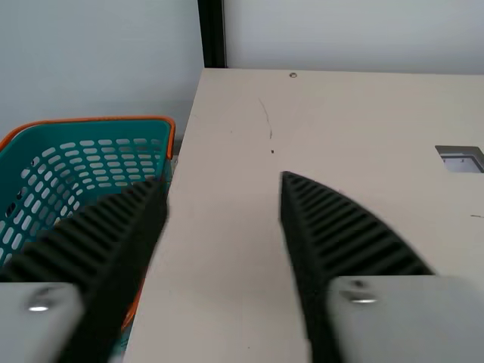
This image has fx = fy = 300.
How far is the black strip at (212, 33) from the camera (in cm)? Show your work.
Real size ≈ 4.0 cm
Opposite edges: (201, 34), (224, 33)
Apparent size = sqrt((224 - 201)^2 + (34 - 33)^2) = 23 px
Depth = focal length * real size / apparent size = 300 * 4.0 / 23 = 52.2 cm
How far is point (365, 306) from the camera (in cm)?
6.3
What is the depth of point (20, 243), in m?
0.466
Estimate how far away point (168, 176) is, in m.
0.436
